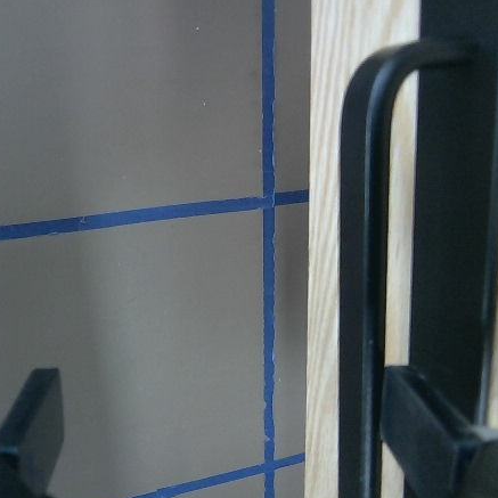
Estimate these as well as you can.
Looking at the image, is the long black metal bar handle at pixel 376,81 situated on the gripper's left or right?
right
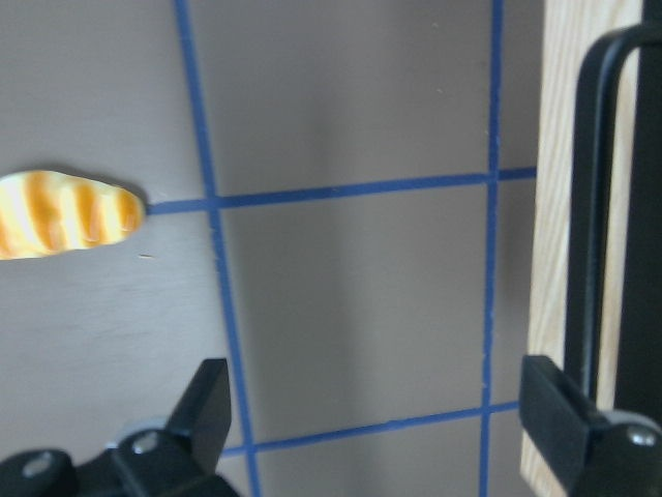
Looking at the image, is the long black metal bar handle at pixel 603,62 situated on the gripper's left or right?
right
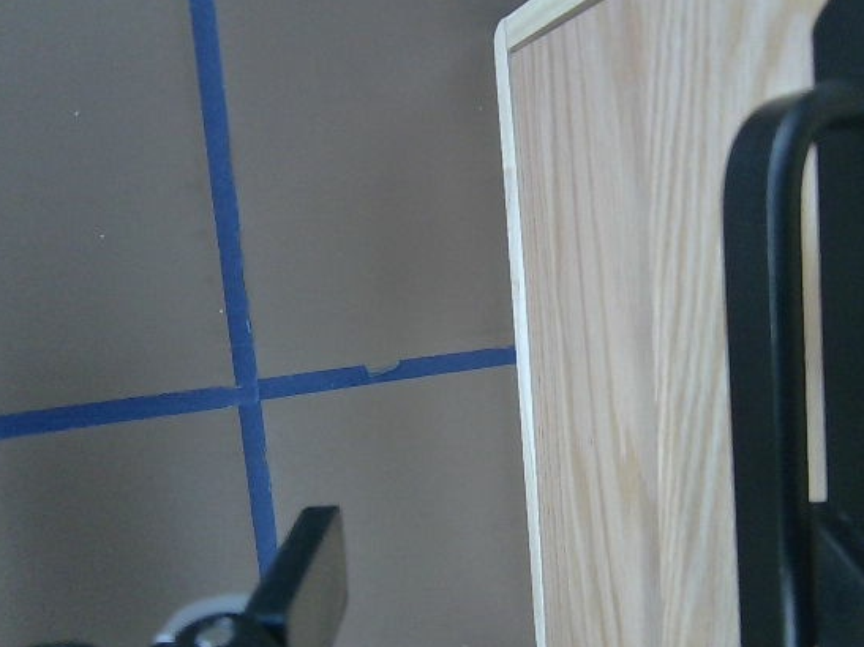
Looking at the image, is the long black metal bar handle at pixel 762,201 situated on the gripper's left or right?
right
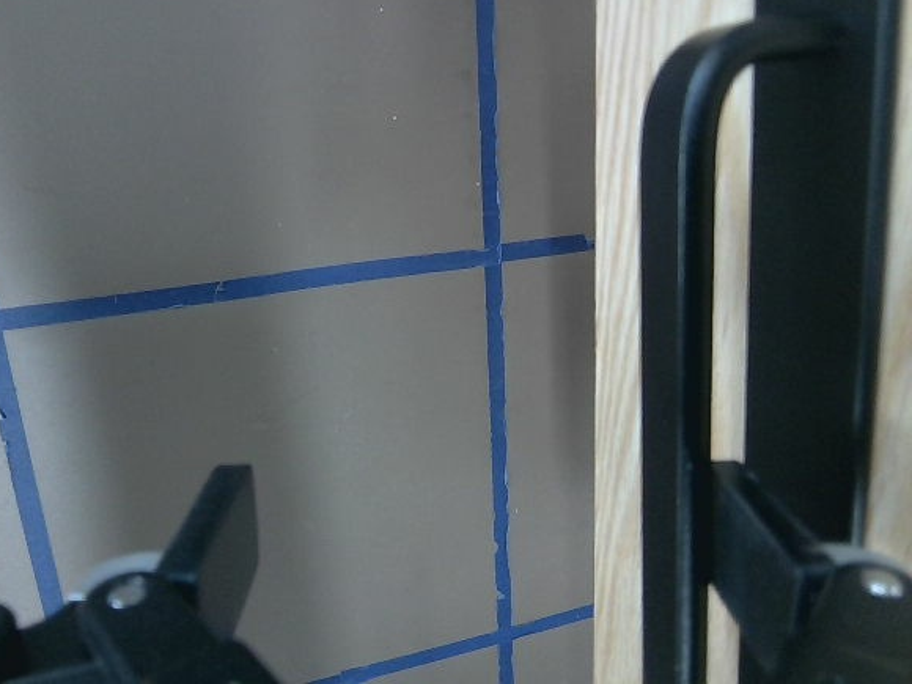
Looking at the image, is the long black metal bar handle at pixel 697,74 situated on the gripper's left or right?
right
